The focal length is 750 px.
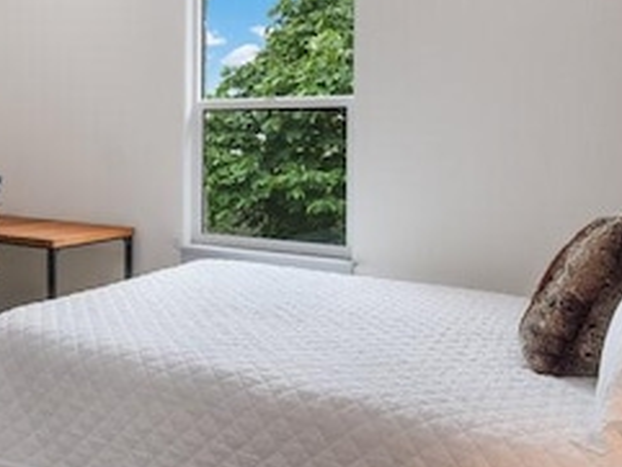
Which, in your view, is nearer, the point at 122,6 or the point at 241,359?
the point at 241,359

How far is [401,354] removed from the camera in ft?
6.74

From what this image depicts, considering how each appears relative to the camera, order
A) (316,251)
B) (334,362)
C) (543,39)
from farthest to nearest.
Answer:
(316,251), (543,39), (334,362)

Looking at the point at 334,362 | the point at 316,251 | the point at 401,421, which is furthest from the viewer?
the point at 316,251

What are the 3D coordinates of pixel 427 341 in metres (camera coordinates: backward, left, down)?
(-2.21, -0.28, 0.28)

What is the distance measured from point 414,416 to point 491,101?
178 cm

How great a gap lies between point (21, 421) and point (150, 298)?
65cm

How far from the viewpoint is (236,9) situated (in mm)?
3678

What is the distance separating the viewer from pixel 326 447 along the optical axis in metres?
1.66

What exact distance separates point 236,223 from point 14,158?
4.77ft

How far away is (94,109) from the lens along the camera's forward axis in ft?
12.8

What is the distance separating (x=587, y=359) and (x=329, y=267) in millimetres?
1658

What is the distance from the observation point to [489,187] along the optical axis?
10.4 feet

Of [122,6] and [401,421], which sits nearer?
[401,421]

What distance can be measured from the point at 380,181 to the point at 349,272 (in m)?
0.42

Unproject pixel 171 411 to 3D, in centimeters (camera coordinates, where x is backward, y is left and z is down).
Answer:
(-179, 34, 41)

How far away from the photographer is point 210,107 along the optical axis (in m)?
3.74

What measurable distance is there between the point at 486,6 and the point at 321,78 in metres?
0.80

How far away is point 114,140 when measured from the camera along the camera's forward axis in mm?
3877

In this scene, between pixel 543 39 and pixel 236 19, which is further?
pixel 236 19

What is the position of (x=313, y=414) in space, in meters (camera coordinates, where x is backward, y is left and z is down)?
(-1.69, 0.01, 0.37)

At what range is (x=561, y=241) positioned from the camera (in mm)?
3088

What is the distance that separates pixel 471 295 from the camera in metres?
2.92
